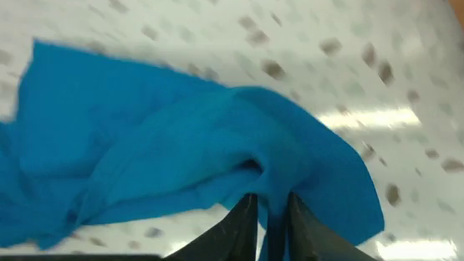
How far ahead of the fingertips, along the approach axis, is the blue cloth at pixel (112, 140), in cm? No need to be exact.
About 17 cm, forward only.
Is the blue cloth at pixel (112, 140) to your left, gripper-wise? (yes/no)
Yes
